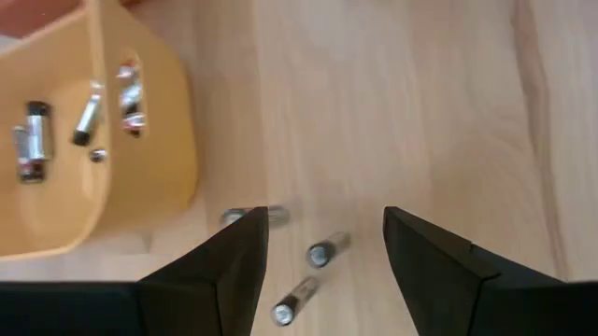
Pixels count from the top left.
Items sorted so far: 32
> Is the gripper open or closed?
Open
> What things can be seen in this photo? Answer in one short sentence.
A yellow-orange container with small items in it, three loose battery-like cylinders, a wooden surface and two black gripper fingers.
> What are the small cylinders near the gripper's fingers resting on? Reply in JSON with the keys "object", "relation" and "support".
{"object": "small cylinders", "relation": "on", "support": "wooden surface"}
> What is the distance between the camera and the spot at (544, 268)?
13.8 cm
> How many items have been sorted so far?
32 items
